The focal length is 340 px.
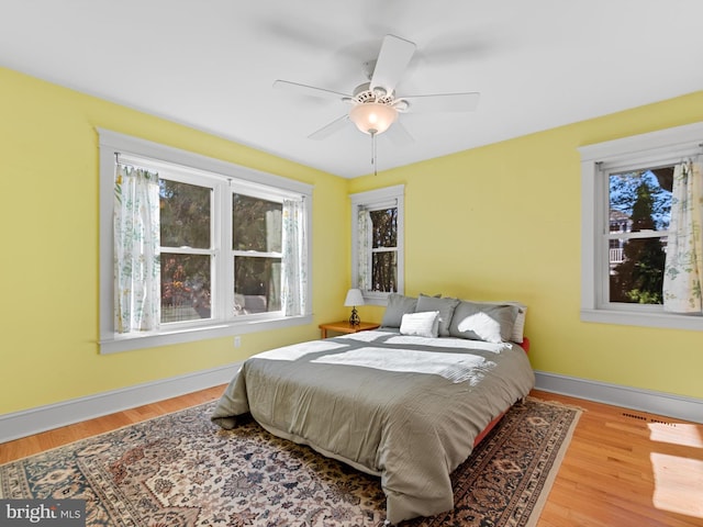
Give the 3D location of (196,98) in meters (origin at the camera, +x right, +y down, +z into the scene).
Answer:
(-1.23, -1.31, 2.69)

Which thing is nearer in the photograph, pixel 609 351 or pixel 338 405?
pixel 338 405

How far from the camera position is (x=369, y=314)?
4758mm

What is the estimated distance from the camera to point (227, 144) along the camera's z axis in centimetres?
357

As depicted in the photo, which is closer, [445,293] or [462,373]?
[462,373]

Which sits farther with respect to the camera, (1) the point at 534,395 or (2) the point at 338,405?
(1) the point at 534,395

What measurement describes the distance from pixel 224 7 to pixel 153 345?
2.64 m

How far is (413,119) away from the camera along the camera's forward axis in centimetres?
303

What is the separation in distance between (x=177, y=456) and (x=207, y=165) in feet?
8.33

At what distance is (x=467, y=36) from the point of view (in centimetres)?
197

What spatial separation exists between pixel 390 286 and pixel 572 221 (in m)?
2.22

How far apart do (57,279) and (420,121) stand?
10.4 feet

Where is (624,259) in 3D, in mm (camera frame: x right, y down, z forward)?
(2396, -34, 2982)

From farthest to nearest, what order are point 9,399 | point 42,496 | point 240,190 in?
point 240,190
point 9,399
point 42,496

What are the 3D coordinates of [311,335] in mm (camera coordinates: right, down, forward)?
(-524, 940, 4438)

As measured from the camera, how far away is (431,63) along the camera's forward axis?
2.21 meters

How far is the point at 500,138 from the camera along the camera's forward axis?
137 inches

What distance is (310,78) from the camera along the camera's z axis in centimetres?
240

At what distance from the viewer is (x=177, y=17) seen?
1830 mm

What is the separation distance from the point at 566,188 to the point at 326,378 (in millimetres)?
2775

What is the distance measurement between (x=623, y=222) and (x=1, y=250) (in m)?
4.81

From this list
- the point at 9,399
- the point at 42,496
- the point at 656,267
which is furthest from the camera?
the point at 656,267

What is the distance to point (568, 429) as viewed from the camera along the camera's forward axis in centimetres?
247
